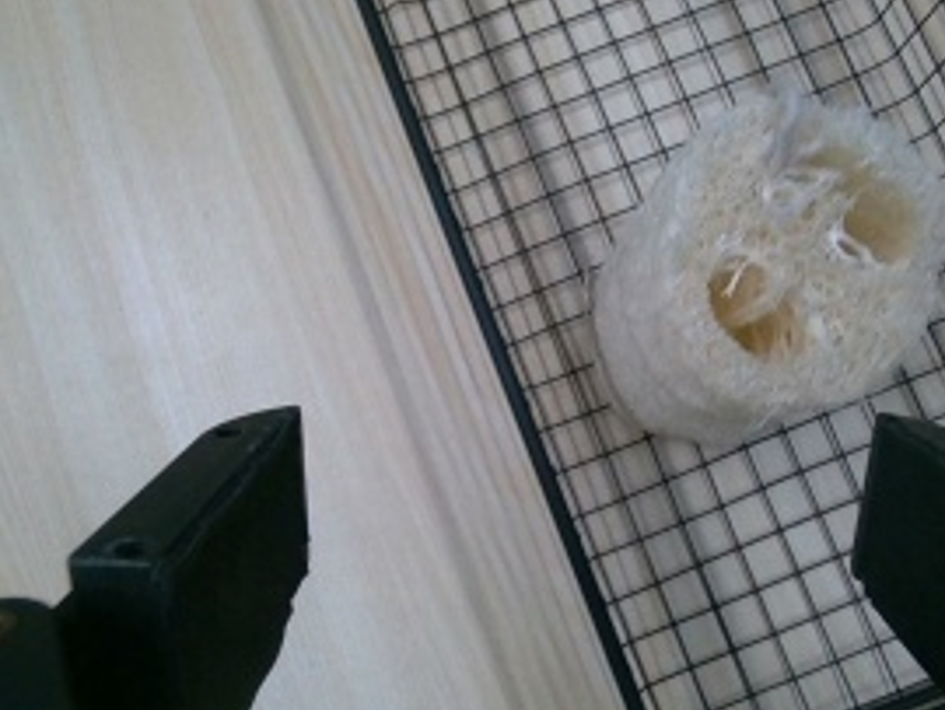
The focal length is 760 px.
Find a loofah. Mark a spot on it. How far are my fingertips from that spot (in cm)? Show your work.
Where the fingertips would meet: pixel (566, 439), depth ≈ 11.2 cm
Loofah: pixel (771, 267), depth ≈ 14.7 cm
Ahead = object depth - fingertip depth = 14.7 - 11.2 = 3.5 cm
Right of the fingertips ≈ 4.3 cm
Down from the fingertips ≈ -3.1 cm
Total distance = √(ahead² + right² + down²) = √(3.5² + 4.3² + (-3.1)²) = 6.4 cm
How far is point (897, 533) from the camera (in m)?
0.088
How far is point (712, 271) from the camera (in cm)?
14.5
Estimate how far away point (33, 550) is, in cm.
22.8
